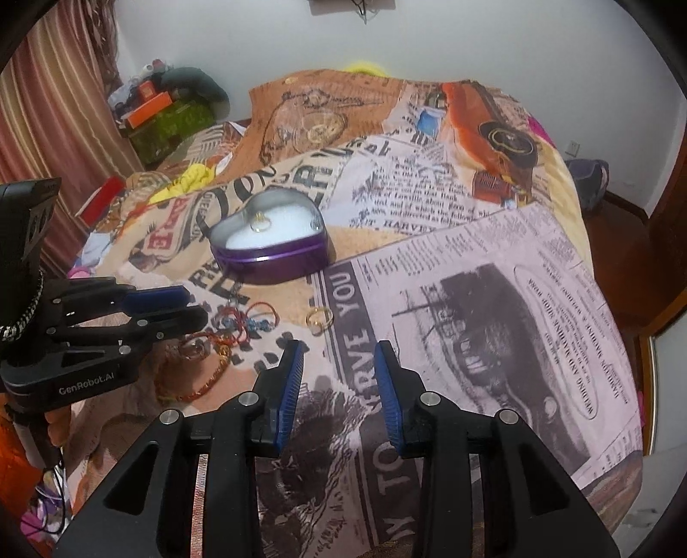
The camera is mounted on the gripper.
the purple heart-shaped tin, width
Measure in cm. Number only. 9.4
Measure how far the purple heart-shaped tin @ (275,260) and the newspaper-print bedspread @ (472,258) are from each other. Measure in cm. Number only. 15.6
